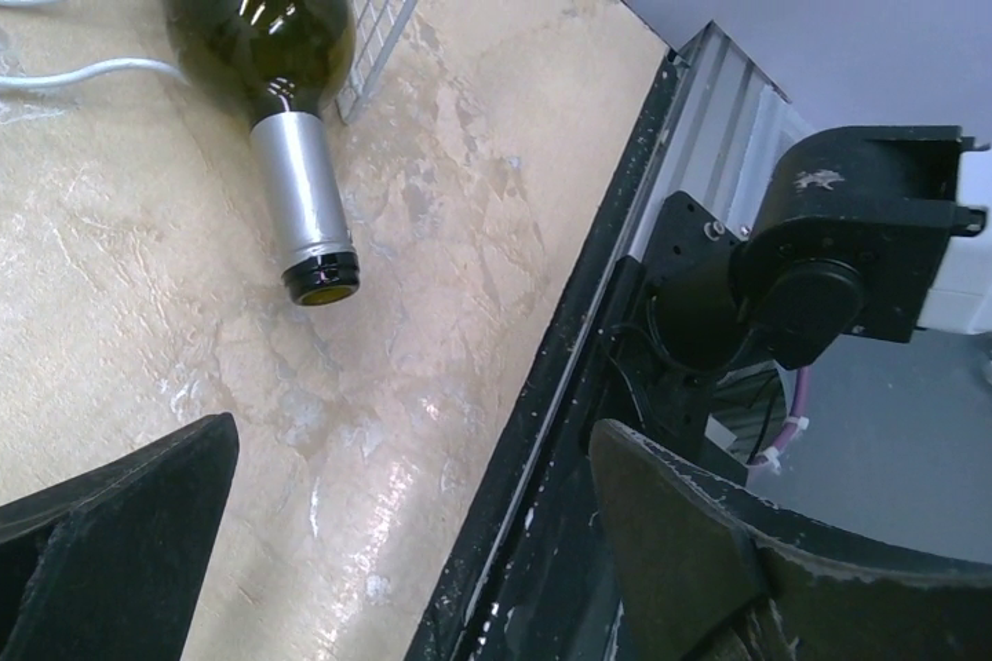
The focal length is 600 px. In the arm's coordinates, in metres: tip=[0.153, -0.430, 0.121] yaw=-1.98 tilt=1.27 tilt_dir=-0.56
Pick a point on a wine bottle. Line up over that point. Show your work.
Wine bottle: pixel (265, 48)
Where the gripper would land: (308, 487)
Error right in the picture ~ -0.047 m
Error up in the picture ~ 0.145 m
Picture right, in the arm's axes = (cos(yaw), sin(yaw)) = (cos(-1.98), sin(-1.98)) = (-0.398, -0.917)
Picture up, in the arm's axes = (-sin(yaw), cos(yaw)) = (0.917, -0.398)
Move = error right * picture right + error up * picture up = -0.047 * (-0.398, -0.917) + 0.145 * (0.917, -0.398) = (0.152, -0.015) m
Goal = tip + move = (0.153, -0.430) + (0.152, -0.015) = (0.305, -0.445) m
Distance to move = sqrt(0.152**2 + (-0.015)**2) = 0.153 m
Lined up before moving (within 0.02 m)? 0.153 >= 0.02, so no
